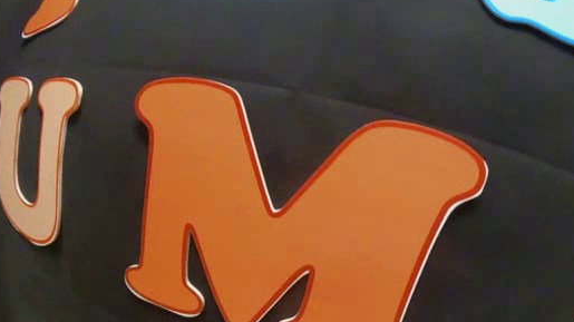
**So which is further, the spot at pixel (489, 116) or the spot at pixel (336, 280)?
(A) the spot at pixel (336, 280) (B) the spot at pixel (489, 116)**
(A) the spot at pixel (336, 280)

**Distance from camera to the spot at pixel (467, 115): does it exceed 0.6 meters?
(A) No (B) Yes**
(A) No

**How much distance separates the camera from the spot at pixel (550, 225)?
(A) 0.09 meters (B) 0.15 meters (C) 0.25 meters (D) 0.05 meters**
(C) 0.25 meters

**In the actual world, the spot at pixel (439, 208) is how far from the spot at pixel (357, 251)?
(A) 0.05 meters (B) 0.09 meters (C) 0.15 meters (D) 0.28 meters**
(B) 0.09 meters

